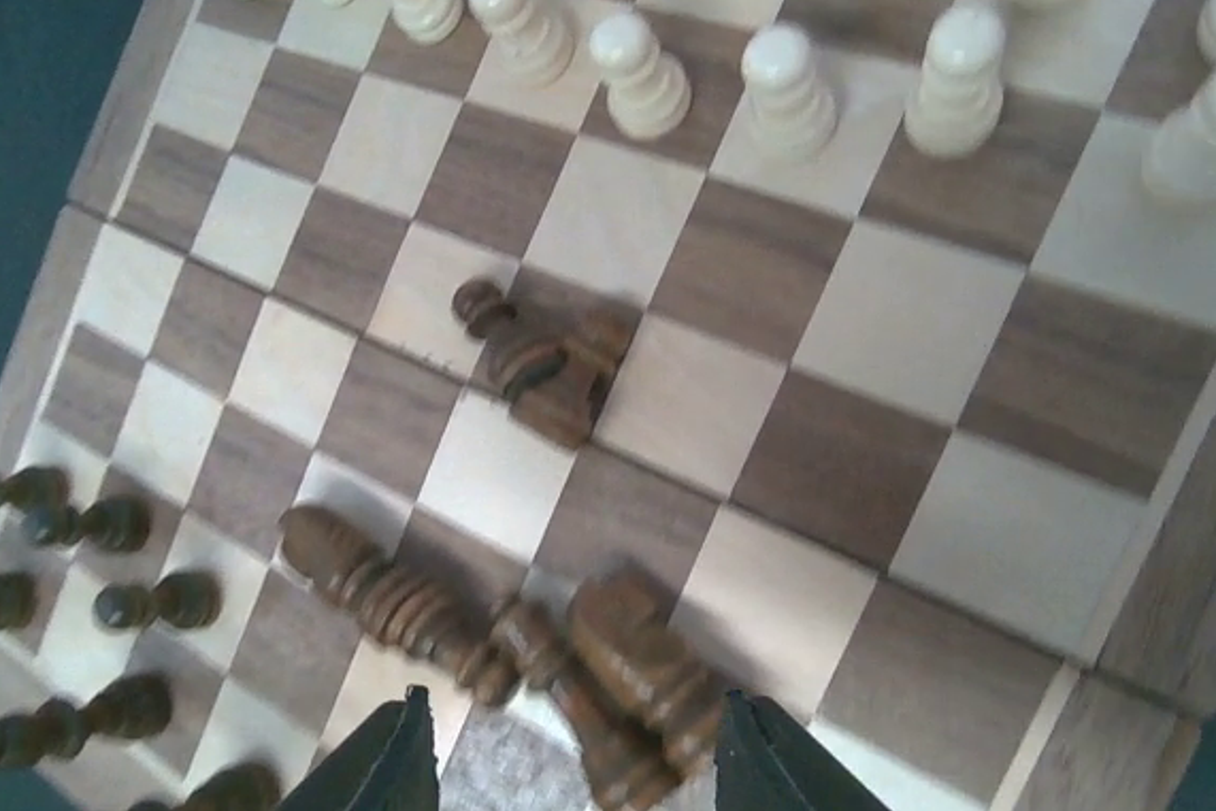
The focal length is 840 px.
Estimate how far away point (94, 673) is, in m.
0.22
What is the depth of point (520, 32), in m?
0.17
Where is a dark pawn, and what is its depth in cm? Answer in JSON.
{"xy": [188, 599], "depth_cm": 19.7}
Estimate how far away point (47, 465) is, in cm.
23.1
